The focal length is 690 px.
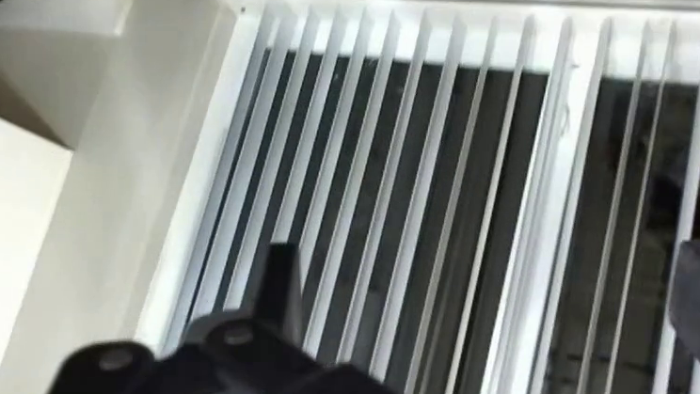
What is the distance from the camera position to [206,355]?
0.114 metres

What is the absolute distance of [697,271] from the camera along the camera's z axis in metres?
0.156

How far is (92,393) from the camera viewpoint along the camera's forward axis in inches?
3.95

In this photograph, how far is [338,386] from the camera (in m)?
0.097

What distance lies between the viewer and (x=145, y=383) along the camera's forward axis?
10.7 centimetres
